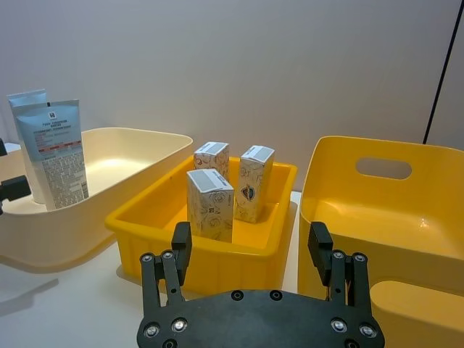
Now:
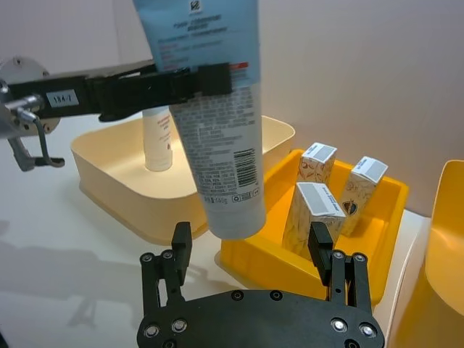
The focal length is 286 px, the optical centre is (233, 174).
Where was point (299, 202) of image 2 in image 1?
[191, 188]
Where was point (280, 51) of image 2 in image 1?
[164, 68]
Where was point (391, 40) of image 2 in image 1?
[255, 45]
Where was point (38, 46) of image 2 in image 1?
out of view
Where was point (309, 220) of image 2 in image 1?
[199, 199]
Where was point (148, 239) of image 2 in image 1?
[34, 270]
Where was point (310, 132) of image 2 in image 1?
[207, 139]
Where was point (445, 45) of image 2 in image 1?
[295, 44]
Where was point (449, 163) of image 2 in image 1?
[323, 139]
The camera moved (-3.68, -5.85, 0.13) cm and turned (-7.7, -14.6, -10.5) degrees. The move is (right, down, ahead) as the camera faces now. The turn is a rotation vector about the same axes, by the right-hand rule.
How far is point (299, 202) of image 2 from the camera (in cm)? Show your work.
Match in image 1: (191, 188)
Lens distortion: small
Corrected for the turn = (191, 188) rotated by (7.7, 14.6, 10.5) degrees = (266, 148)
Parallax in y = 148 - 202 = -54 px
Pixels from centre = 148 - 174 = -26 px
Depth = (focal length * move down - pixels from centre * move ahead) / parallax = (286 * (-5.85) - (-26) * 0.13) / (-54) = (-1673.1 - (-3.38)) / (-54) = -1669.72 / (-54) = 30.9 cm
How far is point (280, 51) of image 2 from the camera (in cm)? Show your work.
Match in image 1: (164, 68)
Lens distortion: small
Corrected for the turn = (164, 68) rotated by (7.7, 14.6, 10.5) degrees = (261, 20)
Parallax in y = 20 - 51 = -31 px
Pixels from centre = 20 - 174 = -154 px
Depth = (focal length * move down - pixels from centre * move ahead) / parallax = (286 * (-5.85) - (-154) * 0.13) / (-31) = (-1673.1 - (-20.02)) / (-31) = -1653.08 / (-31) = 53.3 cm
